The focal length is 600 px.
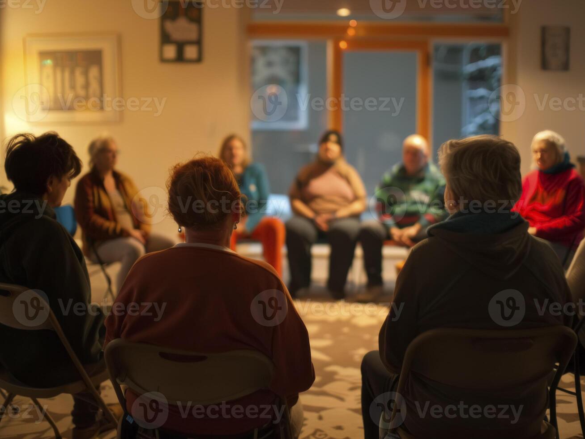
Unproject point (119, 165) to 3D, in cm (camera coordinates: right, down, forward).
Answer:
(-162, -51, 565)

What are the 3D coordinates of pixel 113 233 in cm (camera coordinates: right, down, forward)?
(-117, 9, 395)

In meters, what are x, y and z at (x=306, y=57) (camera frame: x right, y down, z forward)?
(0.14, -1.55, 5.74)

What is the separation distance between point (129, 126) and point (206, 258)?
4424mm

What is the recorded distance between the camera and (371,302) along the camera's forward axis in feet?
14.8

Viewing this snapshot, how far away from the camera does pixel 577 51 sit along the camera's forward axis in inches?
213

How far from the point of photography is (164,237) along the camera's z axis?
422 centimetres

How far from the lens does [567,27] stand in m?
5.39

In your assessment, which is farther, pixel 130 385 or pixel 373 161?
pixel 373 161

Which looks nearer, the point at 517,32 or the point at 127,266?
the point at 127,266

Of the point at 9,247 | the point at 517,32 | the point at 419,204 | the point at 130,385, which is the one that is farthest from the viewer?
the point at 517,32

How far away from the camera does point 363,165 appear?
584 cm

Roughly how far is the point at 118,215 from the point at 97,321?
80.4 inches

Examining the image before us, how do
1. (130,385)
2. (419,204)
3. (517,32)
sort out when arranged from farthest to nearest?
(517,32)
(419,204)
(130,385)

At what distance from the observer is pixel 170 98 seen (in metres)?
5.55

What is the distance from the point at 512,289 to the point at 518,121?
4.42 m

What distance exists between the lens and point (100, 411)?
252 cm

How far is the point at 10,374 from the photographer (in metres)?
2.03

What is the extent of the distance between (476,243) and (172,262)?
76cm

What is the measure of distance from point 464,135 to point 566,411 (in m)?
3.56

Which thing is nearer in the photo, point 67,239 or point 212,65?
point 67,239

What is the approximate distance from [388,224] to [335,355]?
154cm

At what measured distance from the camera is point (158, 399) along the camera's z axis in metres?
1.44
